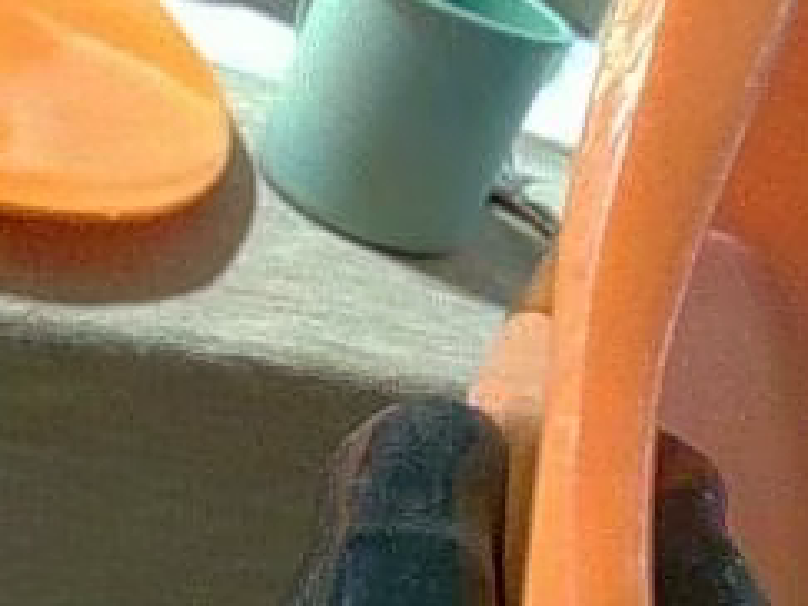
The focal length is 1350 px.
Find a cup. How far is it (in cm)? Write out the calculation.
Pixel: (420, 64)
Edge pixels: (297, 42), (511, 149)
Span in pixels = √((511 − 297)² + (149 − 42)²) = 239 px
Actual span ≈ 7.7 cm
Depth = focal length × actual span / span in pixels = 1350 × 7.7 / 239 = 43.5 cm
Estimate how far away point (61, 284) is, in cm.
33.7
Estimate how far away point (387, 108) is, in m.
0.420
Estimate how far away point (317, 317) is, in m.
0.382
